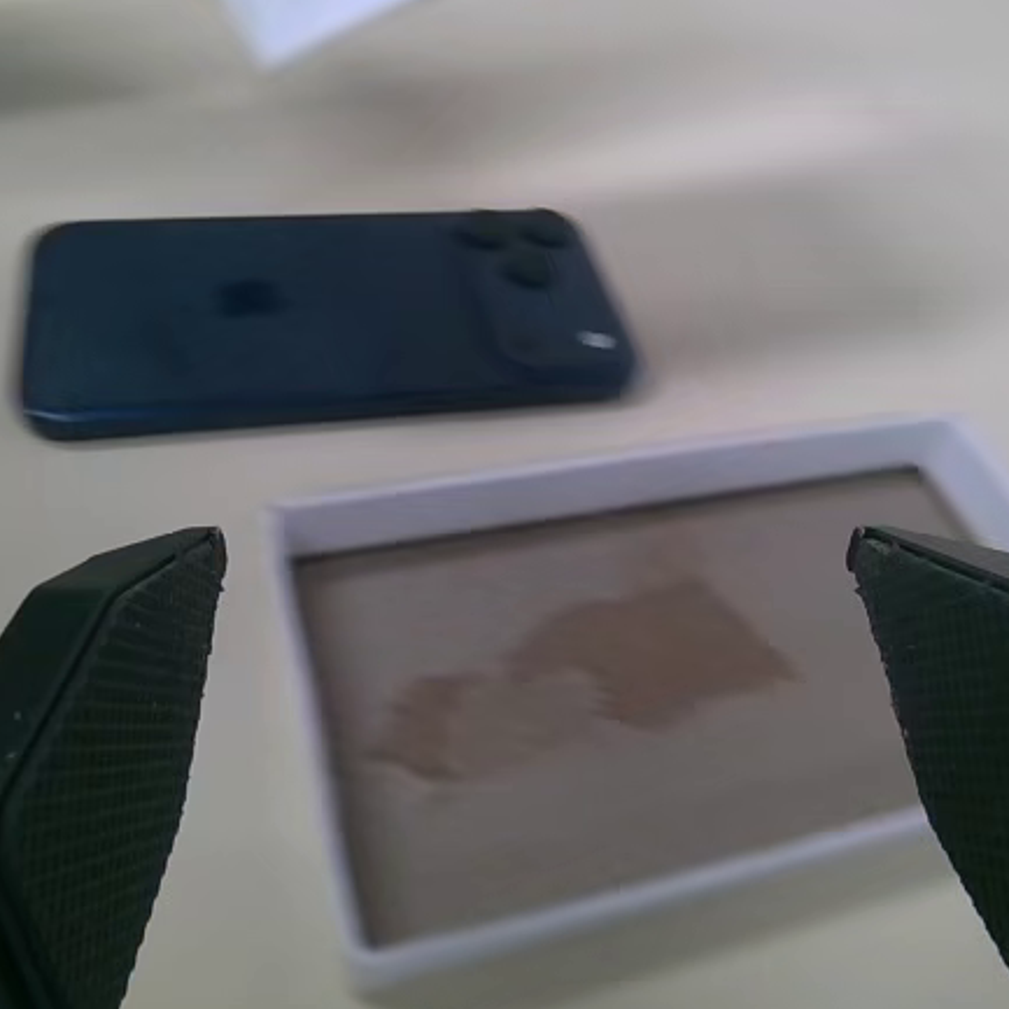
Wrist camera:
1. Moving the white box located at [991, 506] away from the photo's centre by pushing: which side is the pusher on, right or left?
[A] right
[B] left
B
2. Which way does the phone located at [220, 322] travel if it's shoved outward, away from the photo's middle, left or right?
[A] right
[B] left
B
